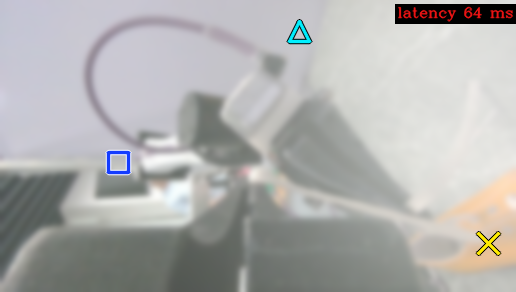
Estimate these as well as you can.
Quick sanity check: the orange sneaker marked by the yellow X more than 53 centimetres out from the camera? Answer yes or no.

No.

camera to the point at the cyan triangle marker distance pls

The camera is 70.9 centimetres from the point at the cyan triangle marker.

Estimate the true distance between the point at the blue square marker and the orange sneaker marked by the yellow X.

It's about 94.4 centimetres.

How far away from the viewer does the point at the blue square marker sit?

The depth is 88.1 centimetres.

